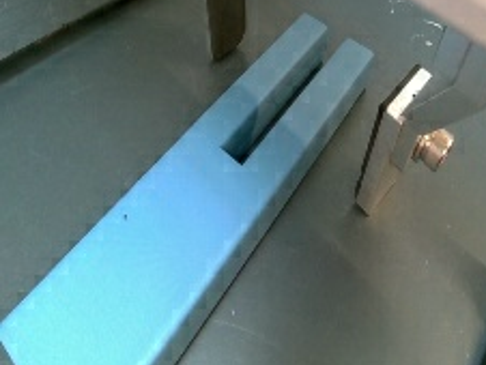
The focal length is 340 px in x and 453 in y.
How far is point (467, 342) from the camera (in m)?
0.107
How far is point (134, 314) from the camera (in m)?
0.094
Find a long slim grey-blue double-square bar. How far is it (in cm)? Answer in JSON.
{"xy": [99, 336], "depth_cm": 9.0}
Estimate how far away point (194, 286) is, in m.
0.098
